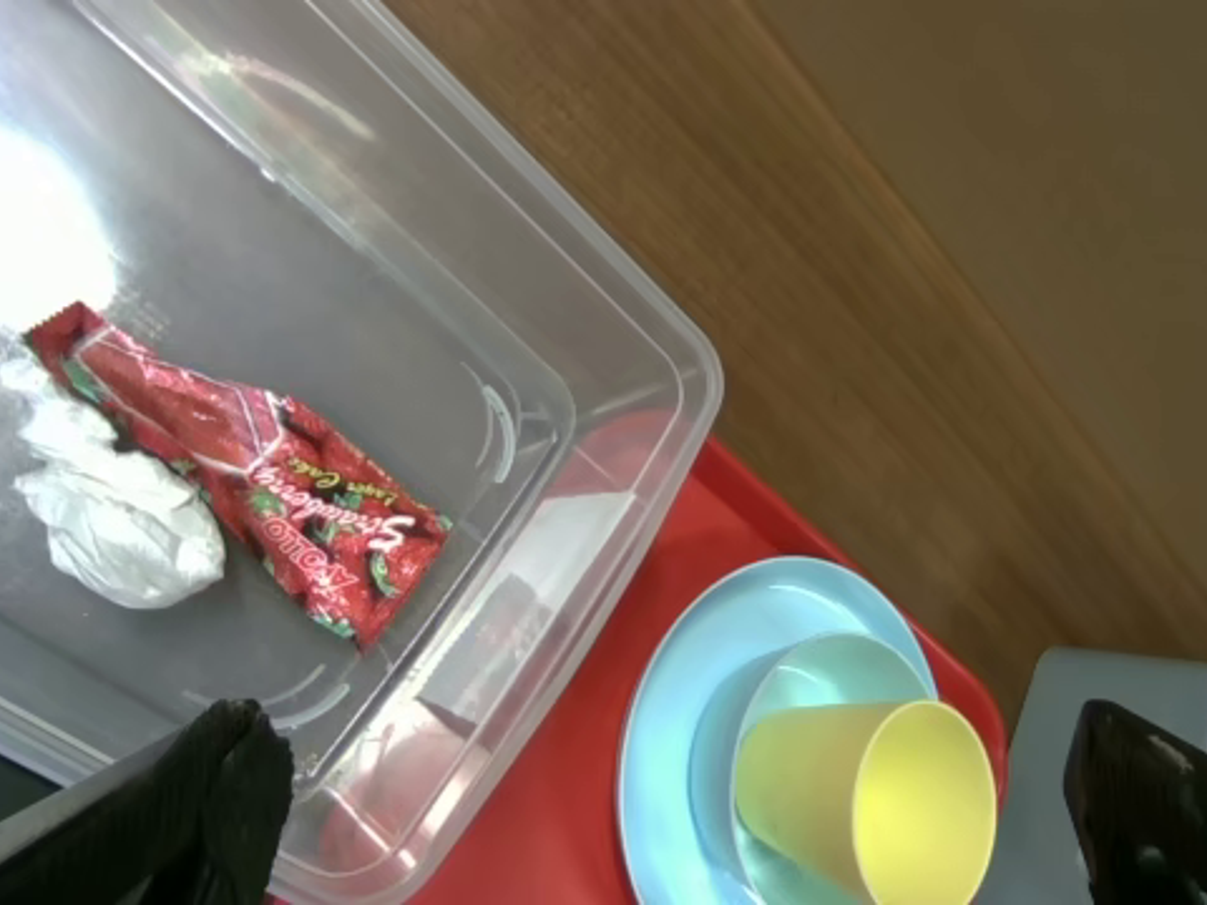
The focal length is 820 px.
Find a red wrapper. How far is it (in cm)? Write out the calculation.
Position in the image: (247, 466)
Edges: (70, 308), (411, 597)
Apparent size = √((411 − 70)² + (597 − 308)²) = 447 px
Physical size ≈ 13.6 cm
Depth = focal length × physical size / apparent size = 820 × 13.6 / 447 = 24.9 cm
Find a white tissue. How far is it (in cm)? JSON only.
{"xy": [111, 516], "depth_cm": 22.4}
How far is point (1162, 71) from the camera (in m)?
0.384
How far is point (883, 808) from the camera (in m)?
0.311
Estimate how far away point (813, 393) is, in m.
0.432
